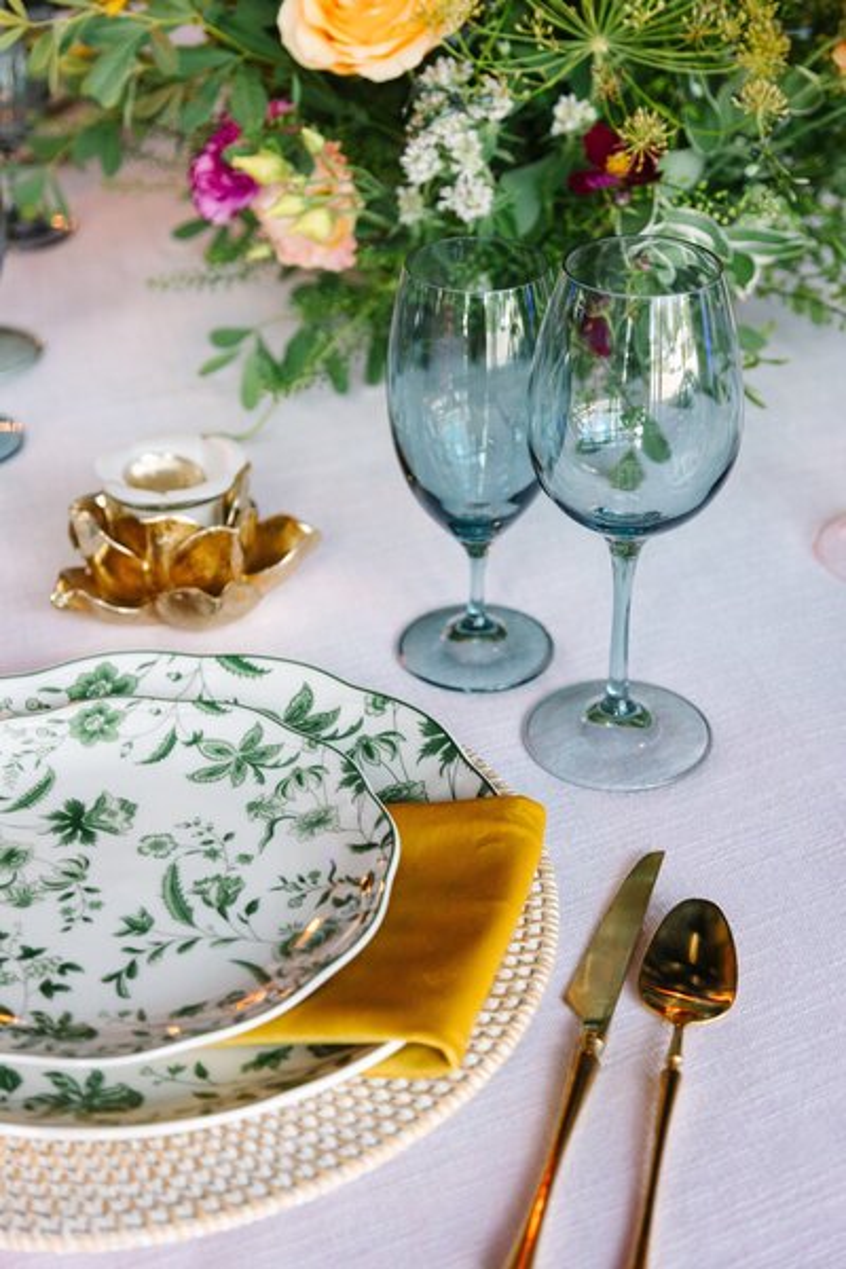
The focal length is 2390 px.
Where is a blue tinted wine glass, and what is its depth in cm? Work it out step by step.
Location: (631, 470)
Endpoints: (614, 787), (644, 237)
Apparent span = sqrt((644 - 614)^2 + (787 - 237)^2) = 551 px
Physical span: about 20.5 cm
Depth = focal length * physical span / apparent span = 2390 * 20.5 / 551 = 88.9 cm
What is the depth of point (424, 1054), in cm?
77.1
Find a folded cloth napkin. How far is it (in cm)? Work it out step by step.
Location: (428, 938)
Endpoints: (356, 1043), (521, 798)
Apparent span = sqrt((521 - 356)^2 + (1043 - 798)^2) = 295 px
Physical span: about 10.0 cm
Depth = focal length * physical span / apparent span = 2390 * 10.0 / 295 = 81.0 cm
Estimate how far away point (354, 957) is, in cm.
79.9
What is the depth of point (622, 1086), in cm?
79.3
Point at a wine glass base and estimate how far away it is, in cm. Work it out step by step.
Location: (616, 741)
Endpoints: (523, 737), (709, 743)
Apparent span = sqrt((709 - 523)^2 + (743 - 737)^2) = 186 px
Physical span: about 7.4 cm
Depth = focal length * physical span / apparent span = 2390 * 7.4 / 186 = 95.1 cm
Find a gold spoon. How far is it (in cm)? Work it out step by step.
Location: (682, 1001)
Endpoints: (635, 1267), (703, 899)
Apparent span = sqrt((703 - 635)^2 + (1267 - 899)^2) = 374 px
Physical span: about 13.0 cm
Depth = focal length * physical span / apparent span = 2390 * 13.0 / 374 = 83.1 cm
